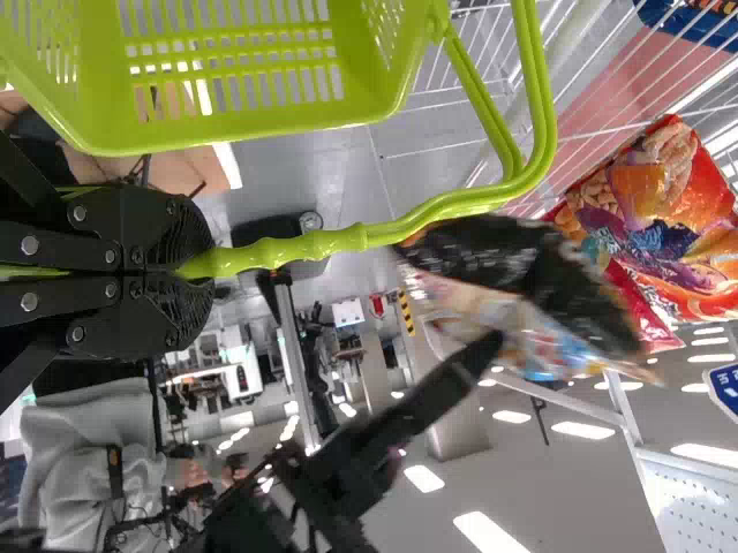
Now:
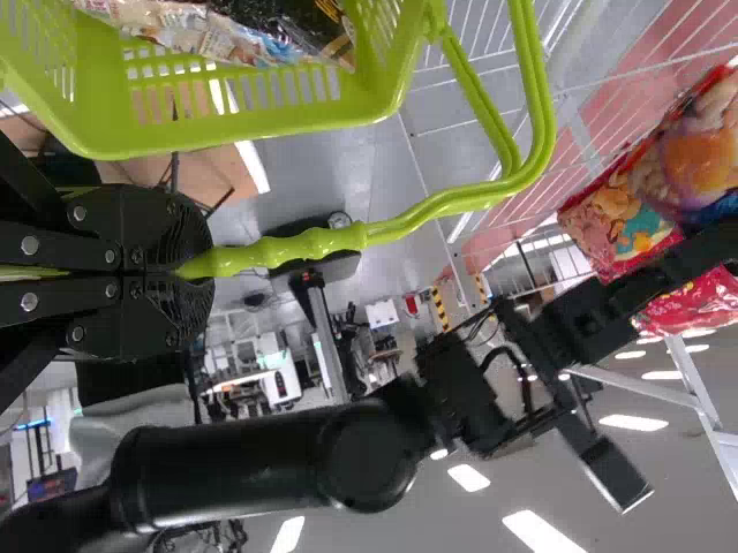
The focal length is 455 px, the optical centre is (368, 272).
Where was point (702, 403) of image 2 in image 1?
[627, 422]
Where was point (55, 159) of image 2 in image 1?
[22, 143]
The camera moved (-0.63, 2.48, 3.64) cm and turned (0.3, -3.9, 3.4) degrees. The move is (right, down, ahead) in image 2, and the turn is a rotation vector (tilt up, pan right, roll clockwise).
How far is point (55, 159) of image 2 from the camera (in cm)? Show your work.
Same point in image 1: (22, 143)
Lens distortion: small
Without the rotation = (22, 143) rotated by (-0.3, 3.9, -3.4) degrees = (62, 170)
Shift in y = 170 - 159 = 11 px
Pixels from centre = 170 - 272 = -102 px
Depth = (focal length * move down - pixels from centre * move ahead) / shift = (455 * 2.48 - (-102) * 3.64) / 11 = (1128.4 - (-371.28)) / 11 = 1499.68 / 11 = 136.3 cm
